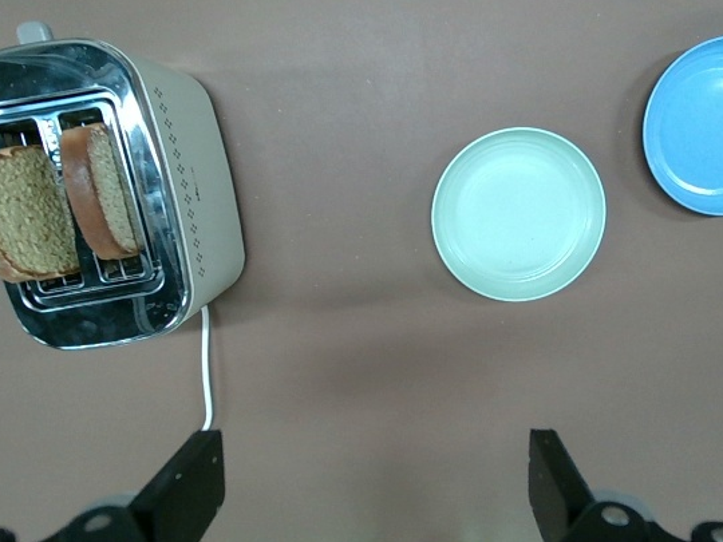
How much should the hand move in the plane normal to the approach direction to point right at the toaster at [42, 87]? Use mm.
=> 276mm to the left; 162mm up
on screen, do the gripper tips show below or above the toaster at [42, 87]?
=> Below
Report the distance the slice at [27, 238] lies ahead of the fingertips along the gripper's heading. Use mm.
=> Approx. 240mm
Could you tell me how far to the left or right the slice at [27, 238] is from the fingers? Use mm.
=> 289mm to the left
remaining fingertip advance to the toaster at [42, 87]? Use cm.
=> Approx. 24.9cm
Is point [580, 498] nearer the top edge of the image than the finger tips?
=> No
